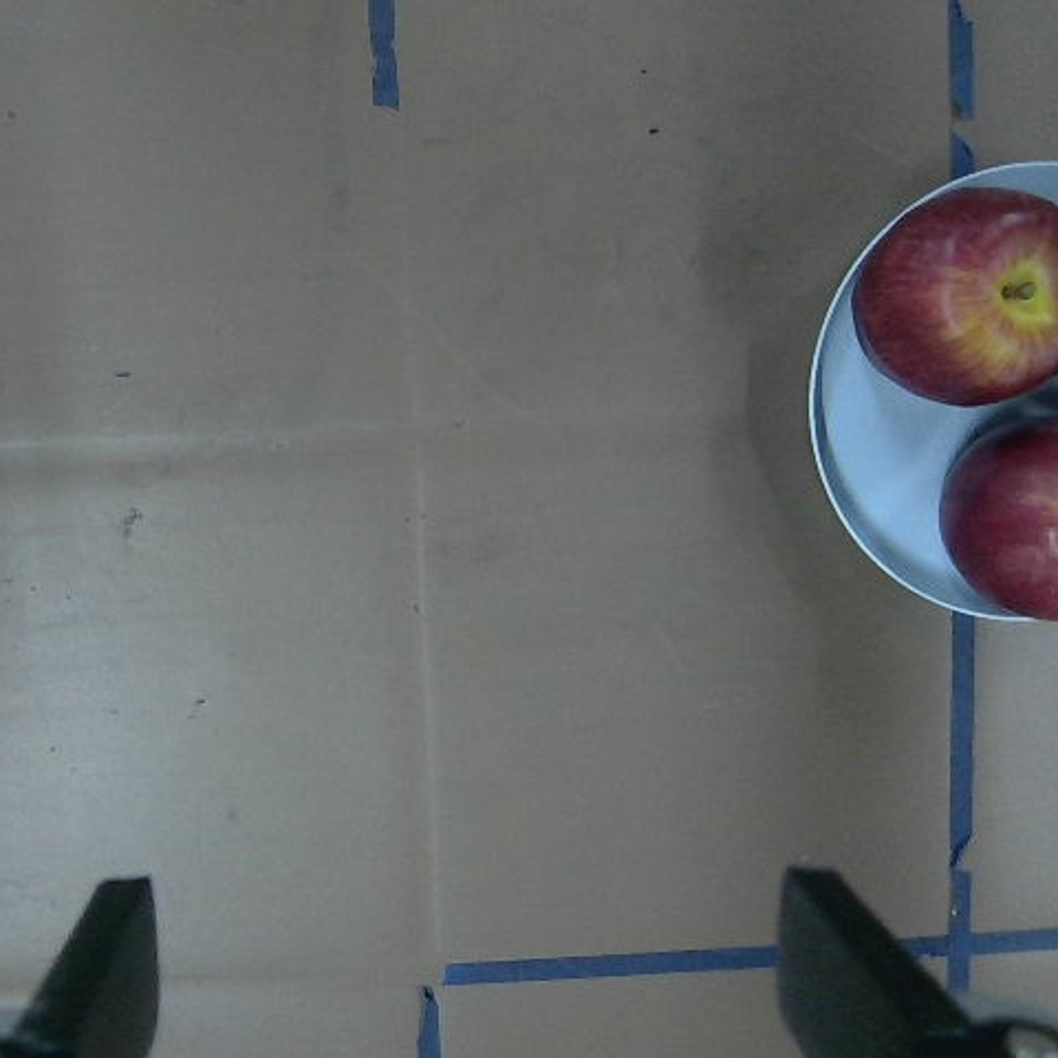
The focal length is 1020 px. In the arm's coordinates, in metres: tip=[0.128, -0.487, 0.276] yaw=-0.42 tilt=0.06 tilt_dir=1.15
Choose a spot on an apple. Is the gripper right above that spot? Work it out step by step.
Apple: at (970, 287)
Spot straight below the gripper: (417, 643)
Gap right in the picture ≈ 0.192 m
Gap up in the picture ≈ 0.131 m
Picture right, in the arm's axes = (cos(yaw), sin(yaw)) = (cos(-0.42), sin(-0.42)) = (0.913, -0.408)
Picture up, in the arm's axes = (-sin(yaw), cos(yaw)) = (0.408, 0.913)
Move = gap right * picture right + gap up * picture up = 0.192 * (0.913, -0.408) + 0.131 * (0.408, 0.913) = (0.229, 0.041) m
Goal = tip + move = (0.128, -0.487) + (0.229, 0.041) = (0.357, -0.446) m
Distance to move = sqrt(0.229^2 + 0.041^2) = 0.233 m
Lined up (within 0.02 m)? 0.233 >= 0.02, so no
